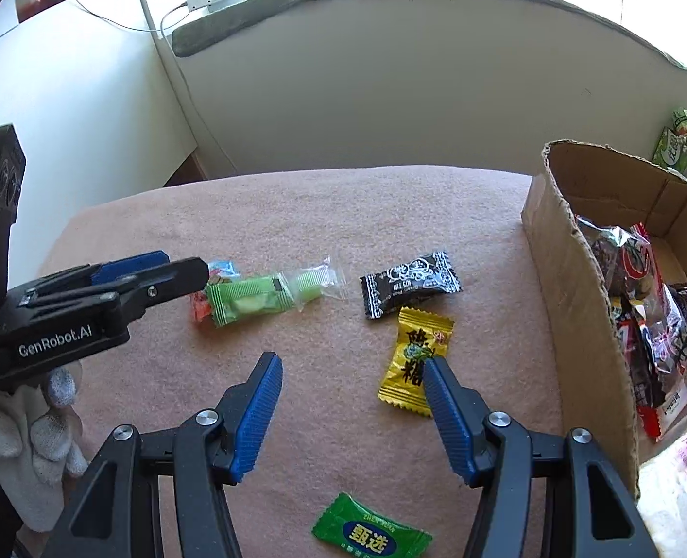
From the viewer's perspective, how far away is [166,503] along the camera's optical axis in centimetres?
10.3

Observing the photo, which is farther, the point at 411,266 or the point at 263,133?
the point at 263,133

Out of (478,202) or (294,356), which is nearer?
(294,356)

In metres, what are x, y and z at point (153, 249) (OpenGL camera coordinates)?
(-0.165, 0.026, -0.221)

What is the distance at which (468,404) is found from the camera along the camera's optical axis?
8.2cm

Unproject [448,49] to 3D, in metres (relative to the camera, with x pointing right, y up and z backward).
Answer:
(0.185, 0.415, -0.397)

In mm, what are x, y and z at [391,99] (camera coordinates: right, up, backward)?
(92, 350, -504)

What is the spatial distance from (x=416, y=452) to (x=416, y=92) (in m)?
0.581

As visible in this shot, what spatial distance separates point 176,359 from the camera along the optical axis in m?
0.156

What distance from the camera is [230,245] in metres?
0.205

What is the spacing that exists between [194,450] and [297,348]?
0.092m

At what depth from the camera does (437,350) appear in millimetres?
128

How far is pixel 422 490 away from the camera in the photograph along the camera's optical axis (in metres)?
0.100

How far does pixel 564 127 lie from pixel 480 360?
635mm

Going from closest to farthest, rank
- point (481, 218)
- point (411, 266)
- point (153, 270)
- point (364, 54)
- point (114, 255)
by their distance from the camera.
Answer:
point (153, 270)
point (411, 266)
point (481, 218)
point (114, 255)
point (364, 54)

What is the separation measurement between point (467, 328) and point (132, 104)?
0.693 meters

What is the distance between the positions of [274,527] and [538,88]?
0.709 metres

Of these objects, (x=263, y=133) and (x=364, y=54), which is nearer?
(x=364, y=54)

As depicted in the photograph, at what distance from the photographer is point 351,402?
130 millimetres

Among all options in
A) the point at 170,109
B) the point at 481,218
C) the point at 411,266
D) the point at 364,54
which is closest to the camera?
the point at 411,266

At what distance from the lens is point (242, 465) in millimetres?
66

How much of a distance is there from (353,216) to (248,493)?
17.8 centimetres

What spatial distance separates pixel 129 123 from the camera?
0.432 metres
